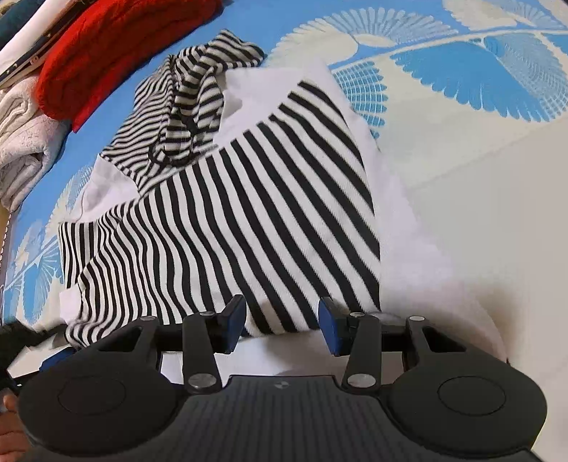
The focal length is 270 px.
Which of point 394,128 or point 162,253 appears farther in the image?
point 162,253

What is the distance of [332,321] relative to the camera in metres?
0.099

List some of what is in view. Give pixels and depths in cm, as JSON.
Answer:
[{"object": "folded red knit garment", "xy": [116, 43], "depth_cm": 43.6}]

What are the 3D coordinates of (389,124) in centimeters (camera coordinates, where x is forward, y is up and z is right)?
(21.5, 9.6, 9.4)

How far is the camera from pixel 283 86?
0.823ft

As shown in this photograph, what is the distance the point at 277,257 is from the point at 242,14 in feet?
1.781

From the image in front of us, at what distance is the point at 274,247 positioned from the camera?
0.661ft

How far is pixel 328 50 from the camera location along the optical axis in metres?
0.284

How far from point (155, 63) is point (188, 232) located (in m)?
0.524

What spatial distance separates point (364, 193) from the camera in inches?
7.24

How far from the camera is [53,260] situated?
384 mm

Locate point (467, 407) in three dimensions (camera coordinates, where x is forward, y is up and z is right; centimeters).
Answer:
(3.9, -3.8, 4.1)

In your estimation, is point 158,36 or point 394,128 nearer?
point 394,128

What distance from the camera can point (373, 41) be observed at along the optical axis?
26.3cm

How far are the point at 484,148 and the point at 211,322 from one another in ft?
0.772

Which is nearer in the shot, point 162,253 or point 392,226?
point 392,226

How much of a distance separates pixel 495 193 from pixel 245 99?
267 mm

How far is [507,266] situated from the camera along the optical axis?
0.140 m
